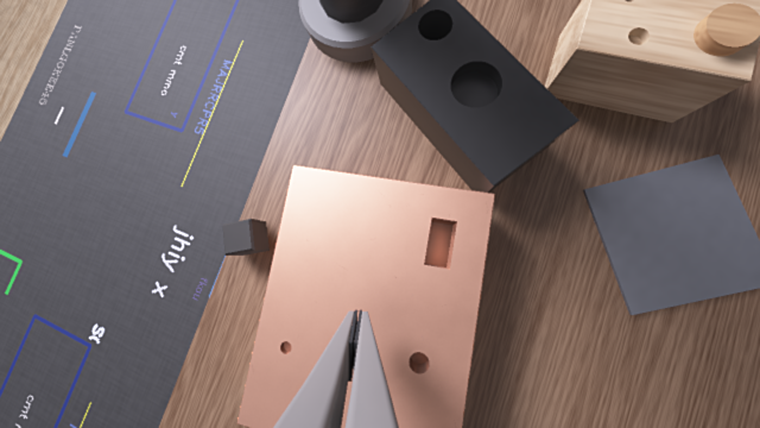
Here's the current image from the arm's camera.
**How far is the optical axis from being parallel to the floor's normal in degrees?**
11

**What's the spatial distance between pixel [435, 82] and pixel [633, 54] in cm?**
11

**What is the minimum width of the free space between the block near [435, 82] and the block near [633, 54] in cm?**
2

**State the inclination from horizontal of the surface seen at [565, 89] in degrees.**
90

